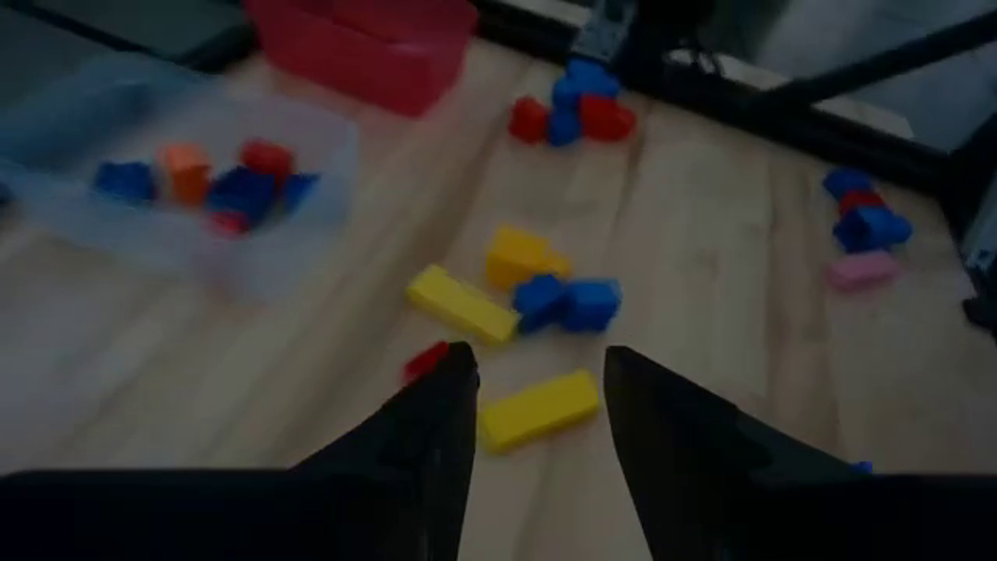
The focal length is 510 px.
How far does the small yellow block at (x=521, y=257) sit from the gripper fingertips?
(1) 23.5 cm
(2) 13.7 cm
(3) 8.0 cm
(1) 23.5 cm
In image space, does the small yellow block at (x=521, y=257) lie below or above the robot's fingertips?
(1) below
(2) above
(2) above
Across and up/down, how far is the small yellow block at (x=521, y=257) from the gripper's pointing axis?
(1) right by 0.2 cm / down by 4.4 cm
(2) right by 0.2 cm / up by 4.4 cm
(1) right by 0.2 cm / down by 4.4 cm
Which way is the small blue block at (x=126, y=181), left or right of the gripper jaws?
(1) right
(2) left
(2) left
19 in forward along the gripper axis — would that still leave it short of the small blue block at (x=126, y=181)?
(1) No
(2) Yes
(1) No
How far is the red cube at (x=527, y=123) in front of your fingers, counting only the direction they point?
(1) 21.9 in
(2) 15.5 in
(2) 15.5 in
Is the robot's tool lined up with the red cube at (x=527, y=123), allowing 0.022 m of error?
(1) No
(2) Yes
(1) No
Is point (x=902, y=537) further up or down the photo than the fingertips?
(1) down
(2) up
(1) down
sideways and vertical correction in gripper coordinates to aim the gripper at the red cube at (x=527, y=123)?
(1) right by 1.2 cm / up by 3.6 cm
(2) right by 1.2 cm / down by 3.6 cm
(1) right by 1.2 cm / up by 3.6 cm
